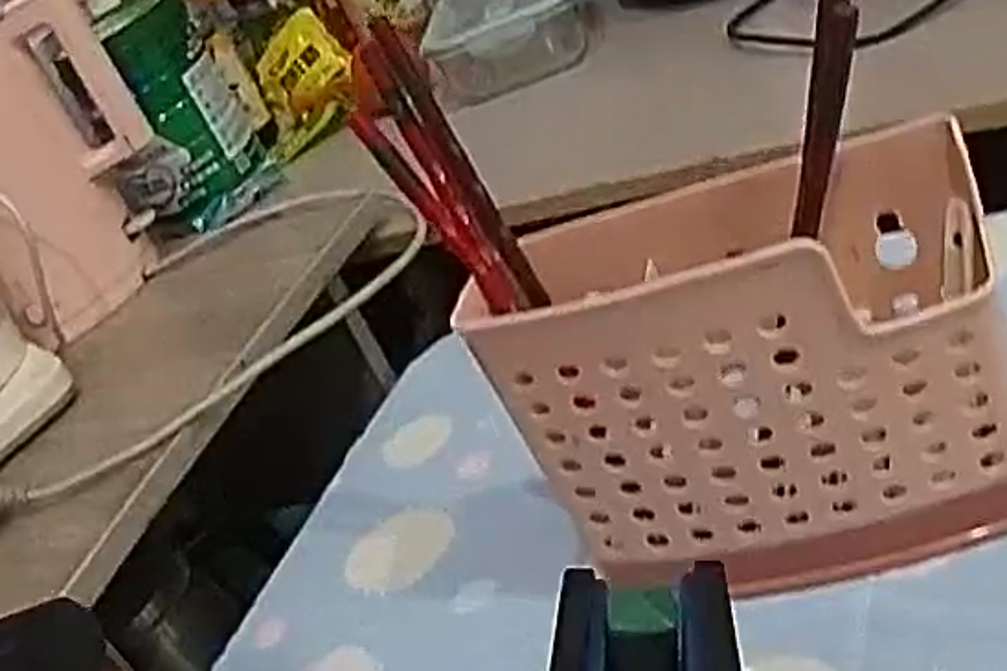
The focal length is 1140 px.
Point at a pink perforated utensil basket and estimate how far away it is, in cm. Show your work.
Position in the image: (746, 396)
Edge pixels: (530, 443), (1004, 318)
Size in pixels = √((1004 - 530)² + (443 - 318)²) = 490 px
Actual size ≈ 18.0 cm
Depth = focal length × actual size / size in pixels = 1140 × 18.0 / 490 = 41.9 cm
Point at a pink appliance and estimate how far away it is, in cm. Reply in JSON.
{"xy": [21, 131], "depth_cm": 75.0}
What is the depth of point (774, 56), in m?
0.816
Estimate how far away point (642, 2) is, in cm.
104.7
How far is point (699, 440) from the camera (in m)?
0.408
